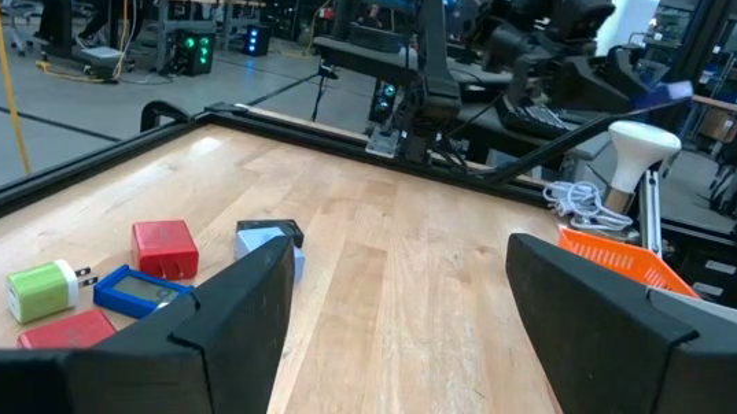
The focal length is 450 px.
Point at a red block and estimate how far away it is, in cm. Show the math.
Pixel: (164, 244)
Edge pixels: (132, 250), (196, 250)
Size in the image = 196 - 132 = 64 px
Real size ≈ 5.2 cm
Depth = focal length × real size / size in the image = 450 × 5.2 / 64 = 36.6 cm
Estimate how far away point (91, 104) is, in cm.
318.9
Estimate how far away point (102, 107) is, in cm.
317.4
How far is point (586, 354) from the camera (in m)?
0.076
